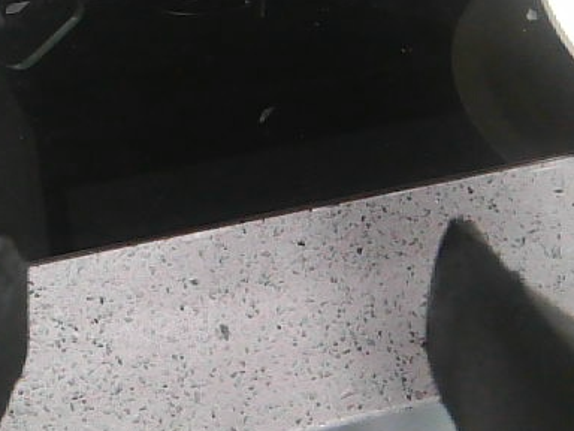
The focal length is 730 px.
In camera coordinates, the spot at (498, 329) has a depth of 9.9cm.
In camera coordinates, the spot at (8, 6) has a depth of 34.1cm.
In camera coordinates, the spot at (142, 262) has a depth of 30.7cm.
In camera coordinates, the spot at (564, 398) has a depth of 8.5cm.
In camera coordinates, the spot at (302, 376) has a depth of 29.9cm.
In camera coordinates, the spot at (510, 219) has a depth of 32.7cm.
